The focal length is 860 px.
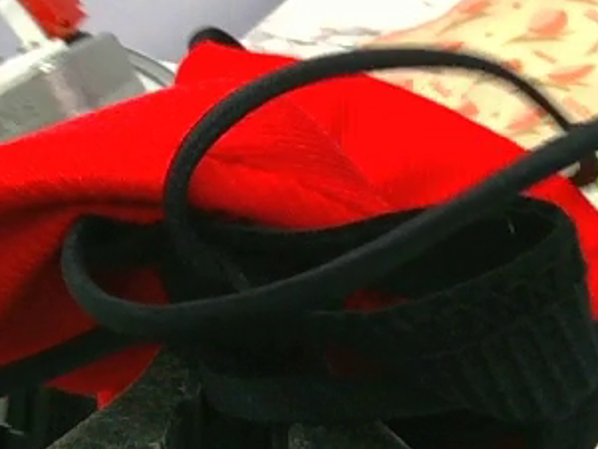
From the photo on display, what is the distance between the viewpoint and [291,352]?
0.313ft

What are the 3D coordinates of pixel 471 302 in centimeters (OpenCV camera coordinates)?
(1.6, 0.7, 8.3)

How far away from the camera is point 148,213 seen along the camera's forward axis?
0.327 feet

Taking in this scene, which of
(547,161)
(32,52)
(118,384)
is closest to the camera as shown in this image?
(547,161)

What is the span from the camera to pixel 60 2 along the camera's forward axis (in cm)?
22.1

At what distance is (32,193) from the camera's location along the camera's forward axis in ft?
0.317

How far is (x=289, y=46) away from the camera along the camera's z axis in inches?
29.21

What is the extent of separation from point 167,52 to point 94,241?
71.0cm

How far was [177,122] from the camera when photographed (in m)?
0.102

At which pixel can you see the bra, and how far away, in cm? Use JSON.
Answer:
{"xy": [92, 229], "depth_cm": 10.1}

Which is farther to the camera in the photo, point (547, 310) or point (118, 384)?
point (118, 384)

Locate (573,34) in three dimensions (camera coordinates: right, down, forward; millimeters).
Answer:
(187, -130, 592)

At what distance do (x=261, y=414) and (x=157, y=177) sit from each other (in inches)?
1.13

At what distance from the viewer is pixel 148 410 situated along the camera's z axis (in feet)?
0.321

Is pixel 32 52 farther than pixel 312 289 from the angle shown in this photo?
Yes

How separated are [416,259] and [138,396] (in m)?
0.037

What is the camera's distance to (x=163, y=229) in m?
0.099

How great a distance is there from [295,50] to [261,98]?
644 mm
